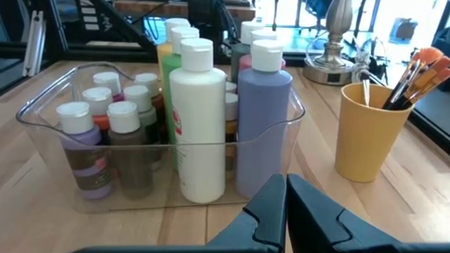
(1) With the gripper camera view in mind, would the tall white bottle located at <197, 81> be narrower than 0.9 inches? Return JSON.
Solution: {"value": false}
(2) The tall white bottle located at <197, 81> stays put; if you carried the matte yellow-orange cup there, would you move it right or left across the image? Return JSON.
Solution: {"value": "left"}
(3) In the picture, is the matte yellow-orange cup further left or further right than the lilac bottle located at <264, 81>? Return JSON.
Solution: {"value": "right"}
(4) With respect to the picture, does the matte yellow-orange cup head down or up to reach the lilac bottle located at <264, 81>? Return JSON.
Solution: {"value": "up"}
